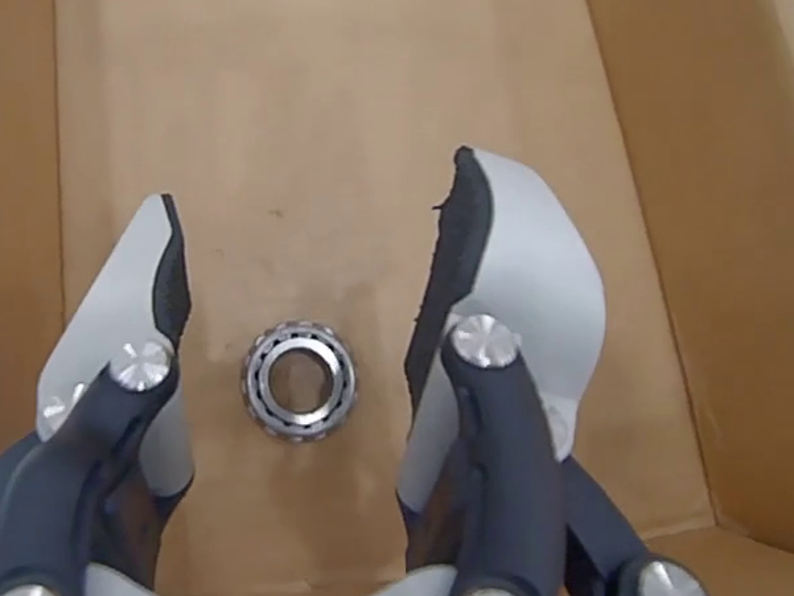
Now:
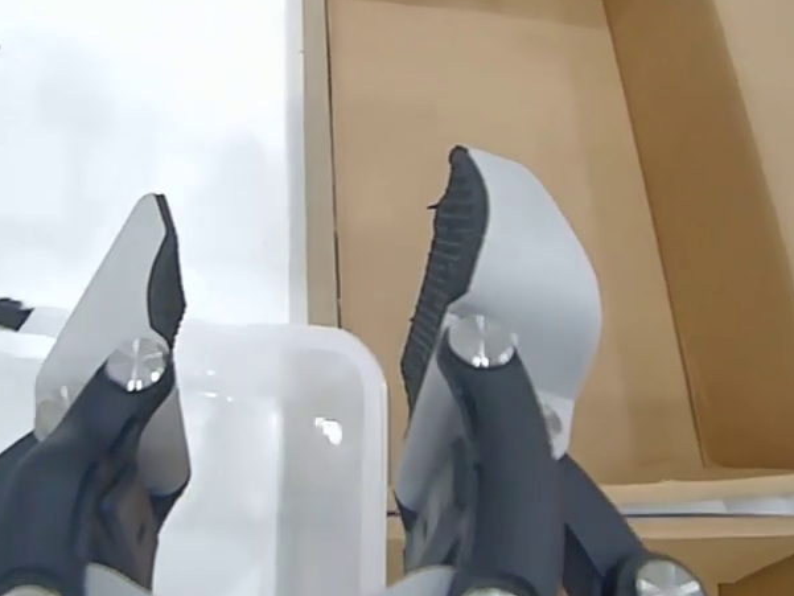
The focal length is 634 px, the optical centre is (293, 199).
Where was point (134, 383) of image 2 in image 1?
on the gripper
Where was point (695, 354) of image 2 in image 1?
[695, 351]
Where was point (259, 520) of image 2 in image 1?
out of view
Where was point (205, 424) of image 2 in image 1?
out of view
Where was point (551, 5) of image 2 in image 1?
out of view
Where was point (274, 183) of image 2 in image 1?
hidden
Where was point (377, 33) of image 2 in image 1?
out of view
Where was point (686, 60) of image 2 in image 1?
out of view
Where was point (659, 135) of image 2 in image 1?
out of view
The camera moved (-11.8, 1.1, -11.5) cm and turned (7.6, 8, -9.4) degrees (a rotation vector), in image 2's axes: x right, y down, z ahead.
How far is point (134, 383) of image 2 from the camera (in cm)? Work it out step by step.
Same point in image 1: it moves with the camera, so can't triangulate
Depth by eye: about 8.4 cm
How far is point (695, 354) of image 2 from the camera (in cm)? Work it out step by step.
Same point in image 1: (695, 351)
Lens distortion: too large to triangulate
Depth by eye: about 31.1 cm
